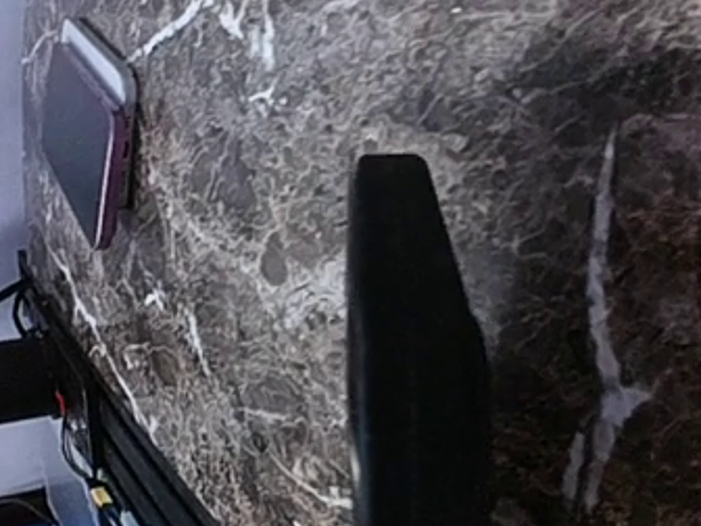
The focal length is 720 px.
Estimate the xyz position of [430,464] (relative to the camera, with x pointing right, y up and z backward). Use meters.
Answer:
(0.007, -0.018, -0.062)

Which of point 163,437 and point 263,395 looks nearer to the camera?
point 263,395

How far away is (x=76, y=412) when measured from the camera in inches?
18.67

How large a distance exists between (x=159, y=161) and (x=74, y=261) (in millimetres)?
201

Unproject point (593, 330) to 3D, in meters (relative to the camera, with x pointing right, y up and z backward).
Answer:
(0.043, -0.012, -0.122)

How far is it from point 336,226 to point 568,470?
3.45 inches

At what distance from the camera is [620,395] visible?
0.118 m

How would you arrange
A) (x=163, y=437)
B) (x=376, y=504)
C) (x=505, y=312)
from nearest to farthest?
(x=376, y=504)
(x=505, y=312)
(x=163, y=437)

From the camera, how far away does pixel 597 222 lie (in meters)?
0.119

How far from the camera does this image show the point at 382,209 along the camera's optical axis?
8.4 centimetres

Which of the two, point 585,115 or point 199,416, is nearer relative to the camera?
point 585,115

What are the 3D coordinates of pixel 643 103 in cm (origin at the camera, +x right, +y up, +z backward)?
(4.8, 2.6, -10.8)

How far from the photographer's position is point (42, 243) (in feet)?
1.831

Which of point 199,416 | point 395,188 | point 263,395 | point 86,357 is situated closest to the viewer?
point 395,188

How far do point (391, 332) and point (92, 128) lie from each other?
0.970 feet

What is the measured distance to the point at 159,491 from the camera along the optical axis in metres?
0.359

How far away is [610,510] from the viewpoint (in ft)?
0.399

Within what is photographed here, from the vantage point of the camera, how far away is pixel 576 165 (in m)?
0.121

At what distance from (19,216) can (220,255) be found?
0.506m

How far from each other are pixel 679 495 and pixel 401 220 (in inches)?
2.84

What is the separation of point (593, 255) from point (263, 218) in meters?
0.123

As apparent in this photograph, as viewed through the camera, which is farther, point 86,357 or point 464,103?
point 86,357

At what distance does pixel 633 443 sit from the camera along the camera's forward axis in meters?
0.116
